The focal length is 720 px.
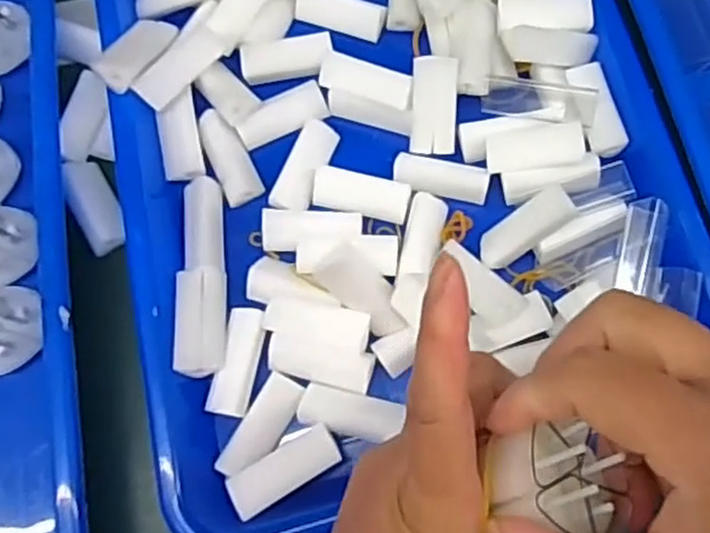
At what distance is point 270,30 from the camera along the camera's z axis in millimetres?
370

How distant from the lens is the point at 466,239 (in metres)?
0.34

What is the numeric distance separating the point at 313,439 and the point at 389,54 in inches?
7.76

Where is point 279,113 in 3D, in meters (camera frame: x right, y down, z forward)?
(-0.037, -0.076, 0.358)

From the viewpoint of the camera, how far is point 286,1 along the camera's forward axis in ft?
1.21

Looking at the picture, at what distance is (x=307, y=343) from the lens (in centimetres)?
32.3

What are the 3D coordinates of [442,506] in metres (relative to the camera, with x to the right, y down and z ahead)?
(0.025, 0.068, 0.207)

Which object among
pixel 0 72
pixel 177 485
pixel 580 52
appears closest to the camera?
pixel 177 485

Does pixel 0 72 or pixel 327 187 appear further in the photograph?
pixel 0 72

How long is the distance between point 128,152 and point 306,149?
0.08 metres

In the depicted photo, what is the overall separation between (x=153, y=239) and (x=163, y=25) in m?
0.11

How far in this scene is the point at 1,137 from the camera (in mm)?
381

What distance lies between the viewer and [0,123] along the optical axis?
15.00 inches

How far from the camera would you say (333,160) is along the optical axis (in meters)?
0.36

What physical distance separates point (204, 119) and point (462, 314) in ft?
0.69

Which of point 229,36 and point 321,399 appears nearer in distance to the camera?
point 321,399

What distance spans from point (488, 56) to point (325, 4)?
9.2cm

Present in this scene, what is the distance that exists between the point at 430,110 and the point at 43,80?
7.27 inches

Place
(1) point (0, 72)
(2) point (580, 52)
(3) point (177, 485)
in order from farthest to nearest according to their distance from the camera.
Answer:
(1) point (0, 72)
(2) point (580, 52)
(3) point (177, 485)

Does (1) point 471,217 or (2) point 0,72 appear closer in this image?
(1) point 471,217

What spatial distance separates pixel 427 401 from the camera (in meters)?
0.20

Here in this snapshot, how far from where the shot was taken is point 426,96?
0.33 metres

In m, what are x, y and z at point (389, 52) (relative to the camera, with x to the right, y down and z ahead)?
(0.018, -0.113, 0.373)
